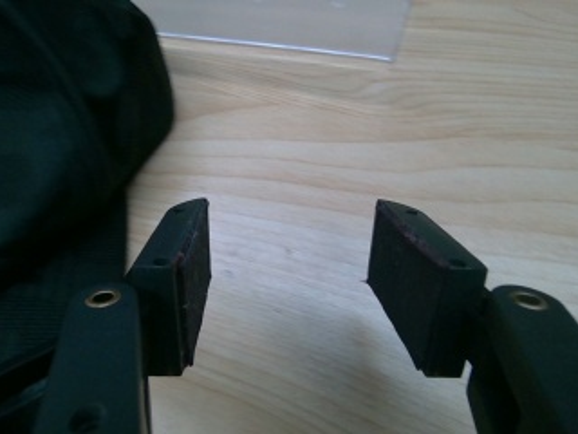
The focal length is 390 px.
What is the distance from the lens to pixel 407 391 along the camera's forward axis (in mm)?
114

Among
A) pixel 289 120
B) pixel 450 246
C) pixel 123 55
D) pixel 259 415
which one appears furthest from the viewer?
pixel 289 120

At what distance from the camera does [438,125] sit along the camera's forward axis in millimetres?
168

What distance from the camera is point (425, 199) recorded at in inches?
5.86

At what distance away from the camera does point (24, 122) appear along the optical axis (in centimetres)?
12.1

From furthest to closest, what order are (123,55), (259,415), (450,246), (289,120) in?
(289,120) > (123,55) > (259,415) > (450,246)

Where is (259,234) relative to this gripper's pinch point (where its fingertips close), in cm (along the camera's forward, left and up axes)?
(3.2, 1.1, 0.0)

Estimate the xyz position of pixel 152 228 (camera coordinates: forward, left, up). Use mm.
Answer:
(147, 53, -4)

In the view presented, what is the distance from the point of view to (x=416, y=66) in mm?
189

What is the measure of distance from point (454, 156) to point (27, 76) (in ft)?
0.508

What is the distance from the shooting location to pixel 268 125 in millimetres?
174

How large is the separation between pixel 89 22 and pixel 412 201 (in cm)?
13.1

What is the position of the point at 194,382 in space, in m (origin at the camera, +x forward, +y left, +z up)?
(0.118, 0.029, -0.050)

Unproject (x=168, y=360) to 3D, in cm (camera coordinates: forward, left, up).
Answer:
(7.4, 2.3, -2.8)

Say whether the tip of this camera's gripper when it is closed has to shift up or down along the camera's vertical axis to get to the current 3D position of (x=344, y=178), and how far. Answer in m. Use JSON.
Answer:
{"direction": "up", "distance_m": 0.022}

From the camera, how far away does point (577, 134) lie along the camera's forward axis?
0.530 feet

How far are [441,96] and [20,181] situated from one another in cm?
16.9

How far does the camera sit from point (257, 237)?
0.144 metres

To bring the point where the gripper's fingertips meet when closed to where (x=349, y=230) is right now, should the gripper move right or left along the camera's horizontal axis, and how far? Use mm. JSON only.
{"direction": "right", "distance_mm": 21}

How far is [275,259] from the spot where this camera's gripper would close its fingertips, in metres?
0.028

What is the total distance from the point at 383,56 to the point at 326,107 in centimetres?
4.4

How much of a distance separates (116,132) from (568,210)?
163 mm

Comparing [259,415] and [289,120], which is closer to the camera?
[259,415]

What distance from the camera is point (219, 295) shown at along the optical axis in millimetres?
132

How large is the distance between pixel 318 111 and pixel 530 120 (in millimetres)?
86

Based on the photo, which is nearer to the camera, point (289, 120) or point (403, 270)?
point (403, 270)

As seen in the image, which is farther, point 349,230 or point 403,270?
point 349,230
